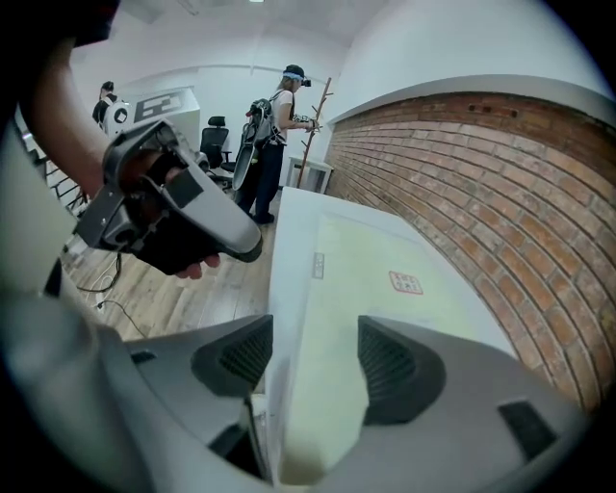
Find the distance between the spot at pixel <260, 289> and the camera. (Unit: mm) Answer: 994
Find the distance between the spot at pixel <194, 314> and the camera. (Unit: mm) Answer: 692
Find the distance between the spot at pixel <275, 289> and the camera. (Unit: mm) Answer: 176
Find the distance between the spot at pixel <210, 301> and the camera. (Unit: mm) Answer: 794
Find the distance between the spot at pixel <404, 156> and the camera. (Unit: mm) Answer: 682
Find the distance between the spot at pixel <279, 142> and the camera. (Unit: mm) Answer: 1110
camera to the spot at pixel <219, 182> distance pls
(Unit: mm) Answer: 2330
